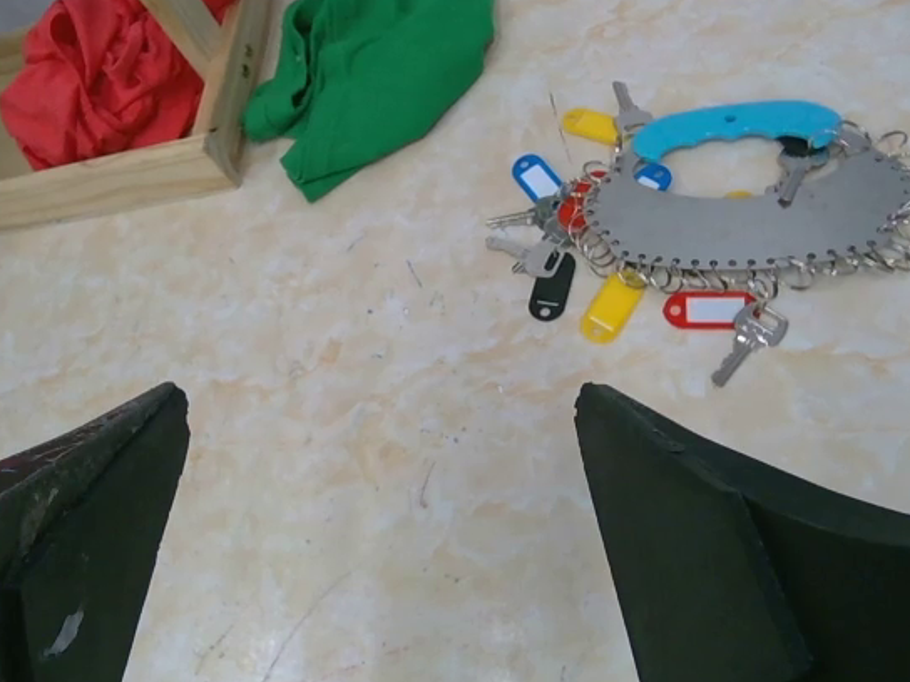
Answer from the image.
the yellow tag at (613, 306) grip opening = 0.023 m
the yellow tag at (613, 306) long side = 0.044 m
